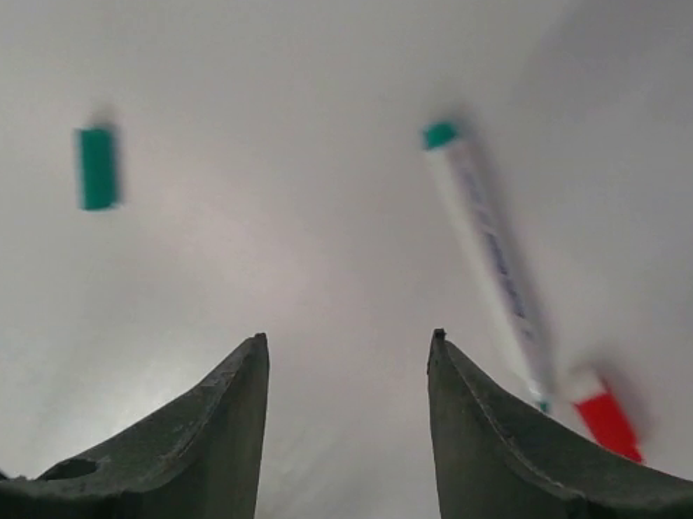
<question>Which side of the teal-ended pen at (x=485, y=246), right or left in the camera view, faces away from the teal cap at (x=97, y=167)?</question>
<answer>right</answer>
<question>Put a dot at the midpoint of the teal cap at (x=97, y=167) and the red cap at (x=606, y=418): is the red cap at (x=606, y=418) to the dot's right or left?</question>
<answer>right</answer>
<question>If I put my fingers on the right side of the teal-ended pen at (x=485, y=246), from the camera's view, are they between the teal-ended pen at (x=485, y=246) and the red cap at (x=606, y=418)?</question>
<answer>yes</answer>
<question>If y grows downward from the top of the photo, does the teal-ended pen at (x=485, y=246) have a bigger y than the teal cap at (x=97, y=167)?</question>
<answer>yes</answer>
